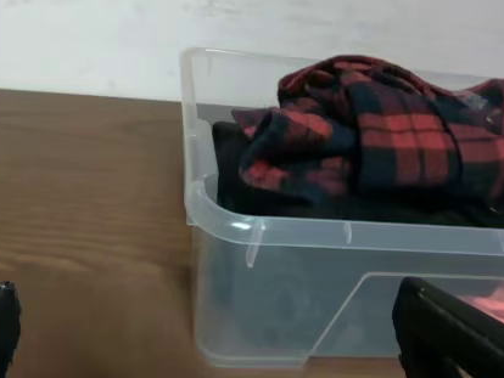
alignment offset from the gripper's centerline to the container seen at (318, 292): Right: 6.7 cm, down: 8.9 cm.
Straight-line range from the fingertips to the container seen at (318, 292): 14.5 cm.
